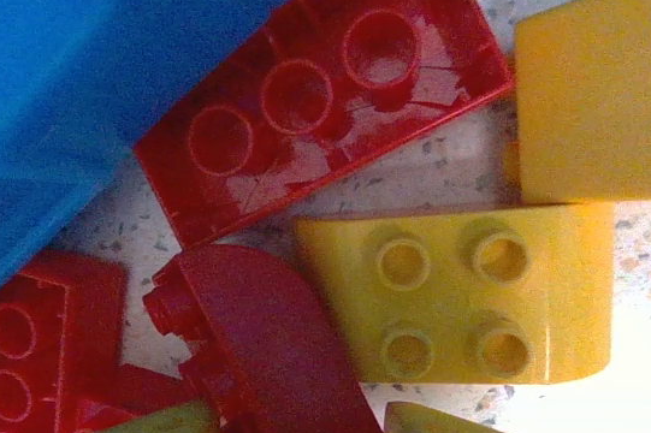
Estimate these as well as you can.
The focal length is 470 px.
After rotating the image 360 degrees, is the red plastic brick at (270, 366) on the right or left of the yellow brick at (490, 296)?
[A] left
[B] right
[A]
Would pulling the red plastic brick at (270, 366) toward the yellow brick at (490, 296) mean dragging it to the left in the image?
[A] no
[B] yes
[A]
